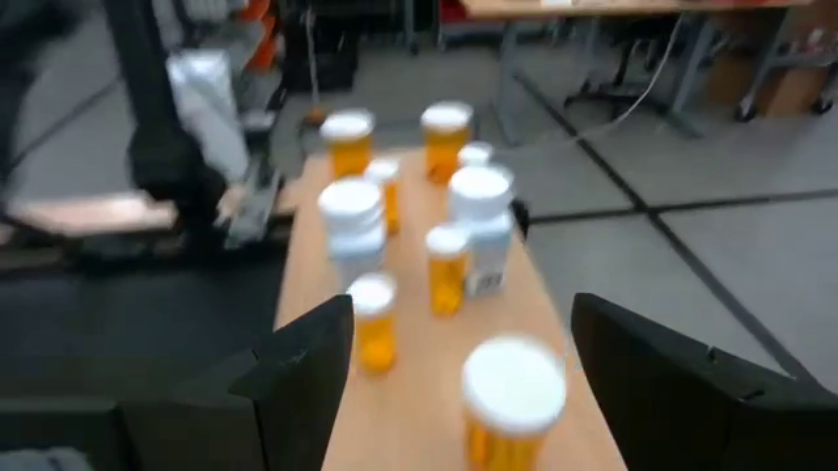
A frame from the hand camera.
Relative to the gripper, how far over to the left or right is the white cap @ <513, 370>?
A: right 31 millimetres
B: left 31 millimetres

A

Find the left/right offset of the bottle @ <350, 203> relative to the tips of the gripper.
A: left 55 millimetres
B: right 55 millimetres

A

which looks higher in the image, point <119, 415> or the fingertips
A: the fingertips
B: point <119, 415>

A

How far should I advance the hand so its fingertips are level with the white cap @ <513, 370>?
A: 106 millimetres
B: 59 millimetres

B

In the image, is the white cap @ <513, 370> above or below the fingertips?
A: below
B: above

A

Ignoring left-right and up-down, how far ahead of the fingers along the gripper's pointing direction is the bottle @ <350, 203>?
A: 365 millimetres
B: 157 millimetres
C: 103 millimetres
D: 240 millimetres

B

